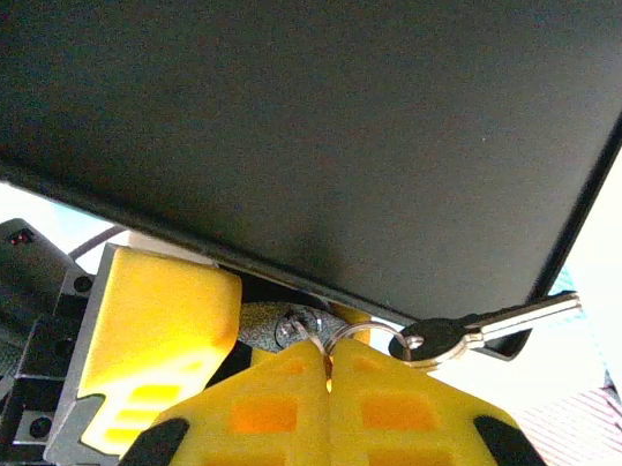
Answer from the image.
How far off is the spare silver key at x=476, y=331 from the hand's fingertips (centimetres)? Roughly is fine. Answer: 3 centimetres
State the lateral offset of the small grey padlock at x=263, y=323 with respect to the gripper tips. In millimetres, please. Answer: left: 15 millimetres
